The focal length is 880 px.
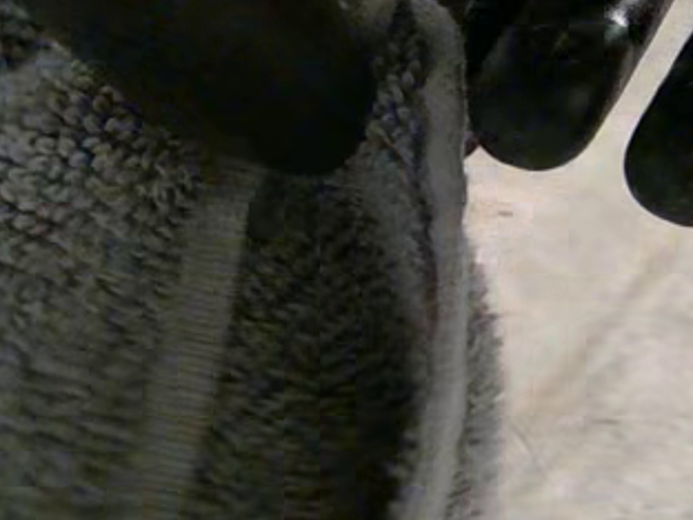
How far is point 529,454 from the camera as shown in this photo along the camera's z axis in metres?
0.646

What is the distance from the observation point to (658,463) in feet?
2.076

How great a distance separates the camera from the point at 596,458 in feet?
2.097

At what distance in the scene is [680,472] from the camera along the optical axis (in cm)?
63.0

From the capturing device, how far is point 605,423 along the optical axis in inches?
25.84

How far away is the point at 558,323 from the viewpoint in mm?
713

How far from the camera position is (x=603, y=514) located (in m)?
0.614

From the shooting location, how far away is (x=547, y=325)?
71.2 centimetres

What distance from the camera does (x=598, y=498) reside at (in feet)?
2.039
